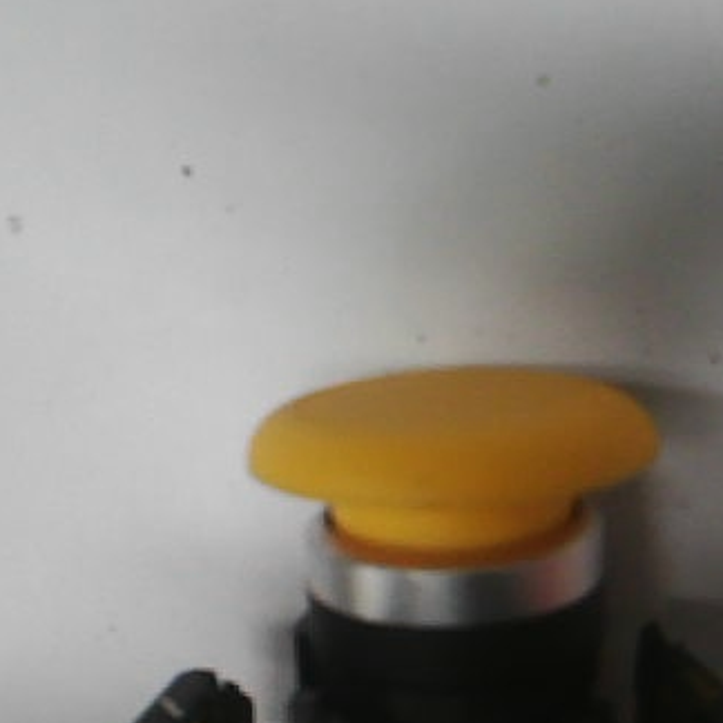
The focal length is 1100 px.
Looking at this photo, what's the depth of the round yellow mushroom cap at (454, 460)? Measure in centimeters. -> About 9.4cm from the camera.
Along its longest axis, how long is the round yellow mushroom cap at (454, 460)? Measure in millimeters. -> My estimate is 41mm.
